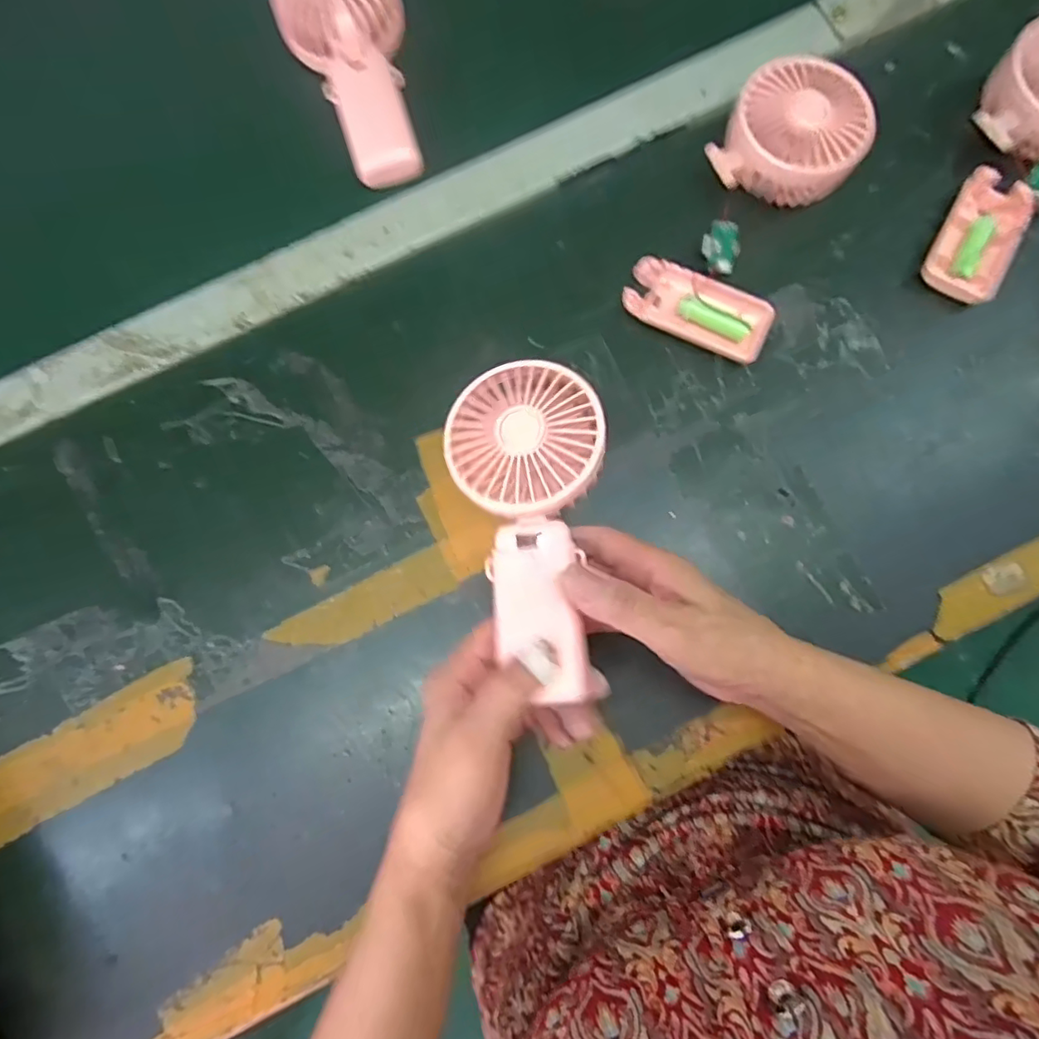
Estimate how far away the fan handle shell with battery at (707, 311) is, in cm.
40.1
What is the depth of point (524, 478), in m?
0.291
